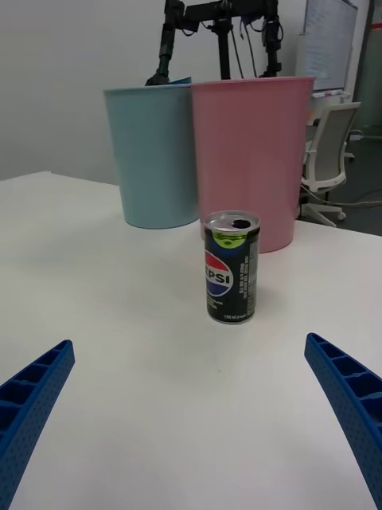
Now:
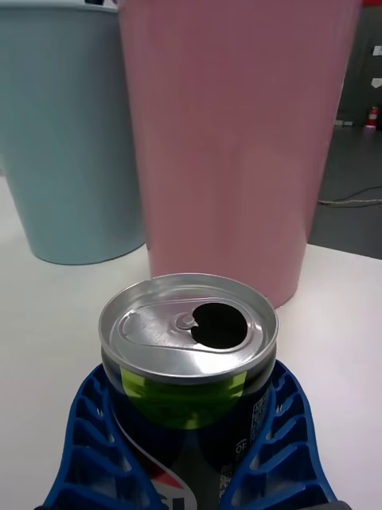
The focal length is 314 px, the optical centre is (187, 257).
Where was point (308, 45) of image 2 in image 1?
[280, 111]
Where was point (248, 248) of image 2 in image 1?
[254, 211]
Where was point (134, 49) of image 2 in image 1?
[201, 111]
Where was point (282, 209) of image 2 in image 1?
[272, 190]
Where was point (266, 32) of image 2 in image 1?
[259, 107]
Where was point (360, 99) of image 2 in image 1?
out of view
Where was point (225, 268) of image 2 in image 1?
hidden
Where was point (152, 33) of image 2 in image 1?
[209, 106]
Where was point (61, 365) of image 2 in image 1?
[152, 268]
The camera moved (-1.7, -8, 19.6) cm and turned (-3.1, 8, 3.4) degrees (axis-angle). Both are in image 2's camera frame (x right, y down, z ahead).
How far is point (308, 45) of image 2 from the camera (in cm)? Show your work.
Same point in image 1: (280, 111)
Lens distortion: small
Without the rotation = (280, 111) rotated by (3.1, -8, -3.4) degrees = (227, 90)
Shift in x = 227 - 308 = -81 px
Pixels from centre = 227 - 187 = 40 px
Depth = (focal length * move right - pixels from centre * move ahead) / shift = (314 * (-1.7) - 40 * 19.6) / (-81) = (-533.8 - 784) / (-81) = -1317.8 / (-81) = 16.3 cm
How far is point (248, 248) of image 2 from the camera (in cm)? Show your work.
Same point in image 1: (254, 211)
Lens distortion: small
Without the rotation = (254, 211) rotated by (3.1, -8, -3.4) degrees = (206, 192)
Shift in y = 192 - 248 = -56 px
Pixels from centre = 192 - 257 = -65 px
Depth = (focal length * move down - pixels from centre * move ahead) / shift = (314 * (-8) - (-65) * 19.6) / (-56) = (-2512 - (-1274)) / (-56) = -1238 / (-56) = 22.1 cm
